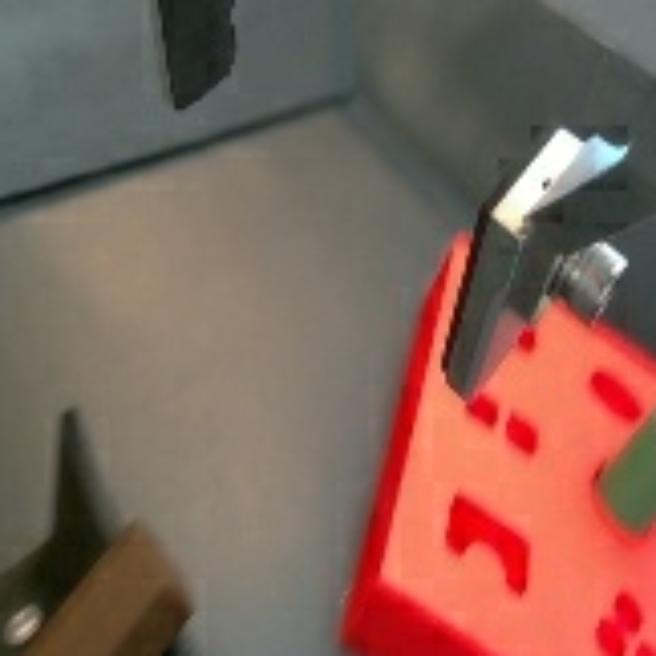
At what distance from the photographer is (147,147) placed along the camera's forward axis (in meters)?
0.442

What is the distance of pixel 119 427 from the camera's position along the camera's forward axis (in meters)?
0.324

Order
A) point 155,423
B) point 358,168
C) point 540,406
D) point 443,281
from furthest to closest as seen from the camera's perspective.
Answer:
point 358,168, point 443,281, point 540,406, point 155,423

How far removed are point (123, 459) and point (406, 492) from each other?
14.2 cm

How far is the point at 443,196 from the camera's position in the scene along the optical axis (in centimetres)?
57.2

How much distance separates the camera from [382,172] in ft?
1.832

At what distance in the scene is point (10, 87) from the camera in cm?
37.1

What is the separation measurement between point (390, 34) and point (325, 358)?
290mm

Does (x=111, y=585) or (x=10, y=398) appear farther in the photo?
(x=10, y=398)

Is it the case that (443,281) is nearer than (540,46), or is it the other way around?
(443,281)

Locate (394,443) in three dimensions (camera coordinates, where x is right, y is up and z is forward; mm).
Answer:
(38, -50, 371)

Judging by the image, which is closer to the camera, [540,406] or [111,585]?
[111,585]

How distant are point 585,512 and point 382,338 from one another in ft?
0.504

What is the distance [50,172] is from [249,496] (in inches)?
7.98

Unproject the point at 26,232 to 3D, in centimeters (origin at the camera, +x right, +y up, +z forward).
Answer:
(-18.2, 4.3, 36.9)

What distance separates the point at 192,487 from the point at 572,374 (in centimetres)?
24.5

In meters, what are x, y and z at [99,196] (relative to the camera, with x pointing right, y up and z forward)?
(-0.151, 0.065, 0.409)

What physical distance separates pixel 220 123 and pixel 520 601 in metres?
0.338

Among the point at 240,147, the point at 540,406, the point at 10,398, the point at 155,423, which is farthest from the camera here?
the point at 240,147

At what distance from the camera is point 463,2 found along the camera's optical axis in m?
0.550

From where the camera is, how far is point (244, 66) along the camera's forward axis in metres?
0.511

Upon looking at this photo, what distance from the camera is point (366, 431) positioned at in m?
0.388

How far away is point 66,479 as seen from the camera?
241mm
